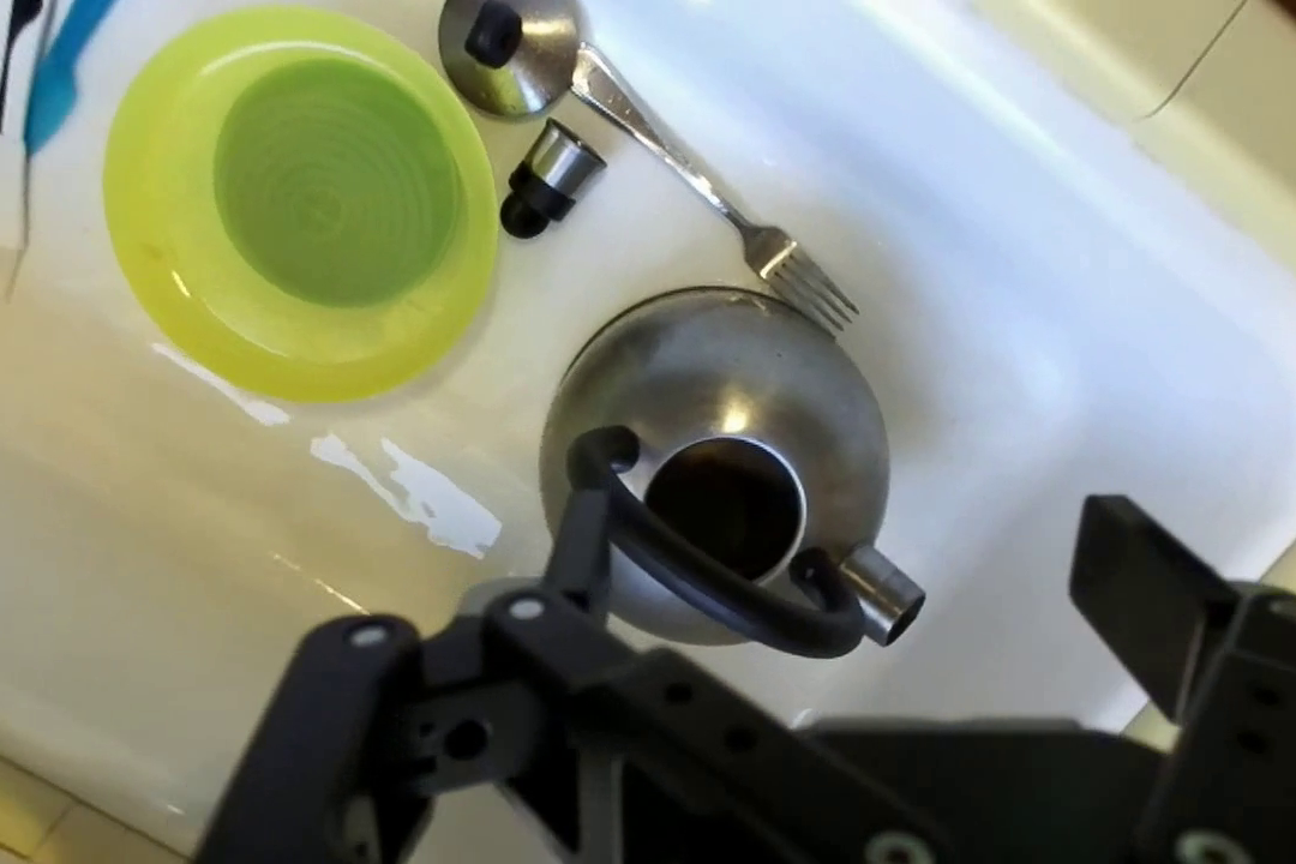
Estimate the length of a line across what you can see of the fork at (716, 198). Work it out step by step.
Physical size ≈ 20.5 cm
Edge pixels: (577, 60), (844, 325)
Apparent size = √((844 − 577)² + (325 − 60)²) = 376 px
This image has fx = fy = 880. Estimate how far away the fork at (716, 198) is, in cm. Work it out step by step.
Depth = focal length × physical size / apparent size = 880 × 20.5 / 376 = 48.0 cm
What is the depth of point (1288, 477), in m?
0.391
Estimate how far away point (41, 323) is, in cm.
49.7
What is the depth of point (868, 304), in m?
0.502
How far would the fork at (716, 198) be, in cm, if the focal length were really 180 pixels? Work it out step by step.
Depth = focal length × physical size / apparent size = 180 × 20.5 / 376 = 9.8 cm
